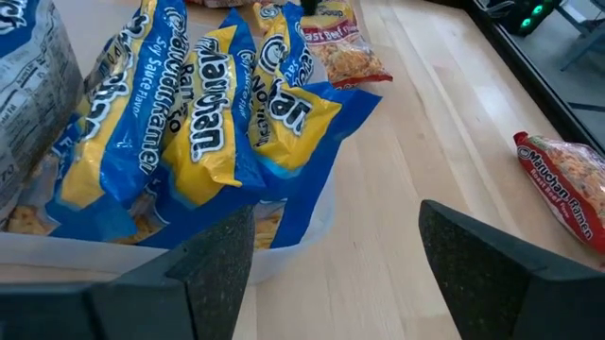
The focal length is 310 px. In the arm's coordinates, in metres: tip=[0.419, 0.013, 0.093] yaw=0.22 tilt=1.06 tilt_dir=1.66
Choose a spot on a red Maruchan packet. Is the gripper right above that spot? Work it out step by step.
Red Maruchan packet: at (563, 165)
Spot straight below the gripper: (280, 302)
Offset right in the picture ≈ 0.249 m
Offset up in the picture ≈ 0.126 m
Picture right, in the arm's axes = (cos(yaw), sin(yaw)) = (cos(0.22), sin(0.22)) = (0.976, 0.218)
Picture up, in the arm's axes = (-sin(yaw), cos(yaw)) = (-0.218, 0.976)
Move = offset right × picture right + offset up × picture up = 0.249 × (0.976, 0.218) + 0.126 × (-0.218, 0.976) = (0.216, 0.177) m
Goal = tip + move = (0.419, 0.013) + (0.216, 0.177) = (0.635, 0.190) m
Distance to move = √(0.216² + 0.177²) = 0.279 m
Lined up (within 0.02 m)? 0.279 ≥ 0.02, so no
